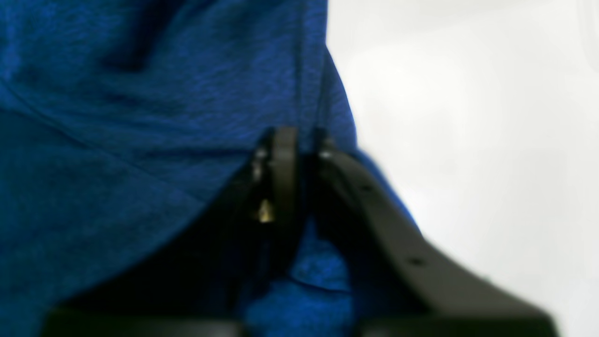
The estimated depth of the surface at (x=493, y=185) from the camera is 12.5 cm.
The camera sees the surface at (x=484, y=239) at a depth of 12.8 cm.
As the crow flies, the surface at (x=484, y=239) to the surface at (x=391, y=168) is 6.1 cm.
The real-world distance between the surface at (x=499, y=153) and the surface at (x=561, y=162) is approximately 3.3 cm.
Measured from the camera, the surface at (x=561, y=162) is 12.5 cm away.
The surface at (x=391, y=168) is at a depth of 12.2 cm.
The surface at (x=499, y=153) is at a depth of 12.3 cm.
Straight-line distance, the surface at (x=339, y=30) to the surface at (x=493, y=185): 10.4 cm.
